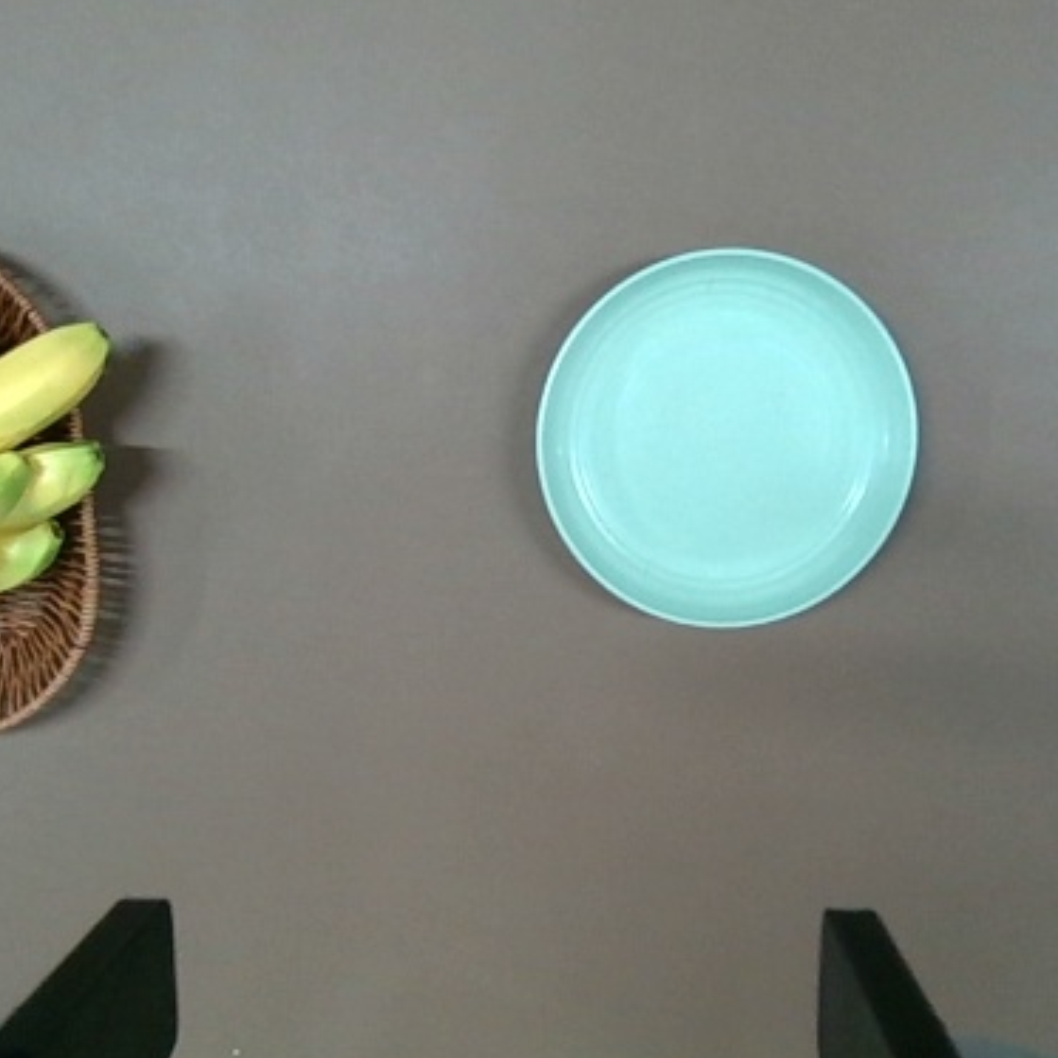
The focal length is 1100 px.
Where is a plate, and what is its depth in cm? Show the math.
Pixel: (724, 443)
Edges: (537, 438), (917, 438)
Apparent size = 917 - 537 = 380 px
Actual size ~ 20.0 cm
Distance = focal length * actual size / apparent size = 1100 * 20.0 / 380 = 57.9 cm
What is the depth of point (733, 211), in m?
0.579
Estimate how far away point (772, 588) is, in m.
0.601
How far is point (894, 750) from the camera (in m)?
0.633
